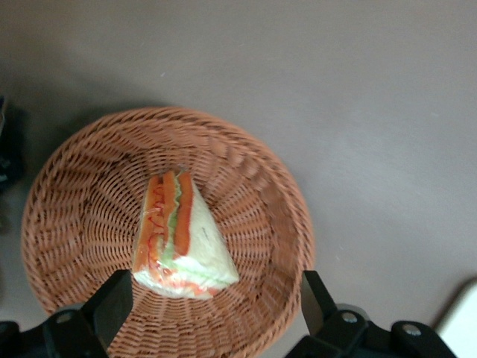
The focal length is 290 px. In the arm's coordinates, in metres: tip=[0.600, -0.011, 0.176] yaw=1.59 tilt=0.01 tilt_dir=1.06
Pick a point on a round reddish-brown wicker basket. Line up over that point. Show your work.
Round reddish-brown wicker basket: pixel (253, 187)
Spot straight below the gripper: (226, 206)
Offset right in the picture ≈ 0.029 m
Offset up in the picture ≈ 0.019 m
Picture right, in the arm's axes = (cos(yaw), sin(yaw)) = (cos(1.59), sin(1.59)) = (-0.019, 1.000)
Picture up, in the arm's axes = (-sin(yaw), cos(yaw)) = (-1.000, -0.019)
Move = offset right × picture right + offset up × picture up = 0.029 × (-0.019, 1.000) + 0.019 × (-1.000, -0.019) = (-0.020, 0.029) m
Target = tip + move = (0.600, -0.011) + (-0.020, 0.029) = (0.580, 0.018) m
Length of the move = √((-0.020)² + 0.029²) = 0.035 m
Lined up before the move (within 0.02 m)? 0.035 ≥ 0.02, so no
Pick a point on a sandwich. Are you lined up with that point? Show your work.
Sandwich: pixel (182, 239)
Spot straight below the gripper: (226, 206)
Offset right in the picture ≈ -0.031 m
Offset up in the picture ≈ 0.002 m
Picture right, in the arm's axes = (cos(yaw), sin(yaw)) = (cos(1.59), sin(1.59)) = (-0.019, 1.000)
Picture up, in the arm's axes = (-sin(yaw), cos(yaw)) = (-1.000, -0.019)
Move = offset right × picture right + offset up × picture up = -0.031 × (-0.019, 1.000) + 0.002 × (-1.000, -0.019) = (-0.001, -0.031) m
Target = tip + move = (0.600, -0.011) + (-0.001, -0.031) = (0.599, -0.042) m
Length of the move = √((-0.001)² + (-0.031)²) = 0.031 m
Lined up (within 0.02 m)? 0.031 ≥ 0.02, so no
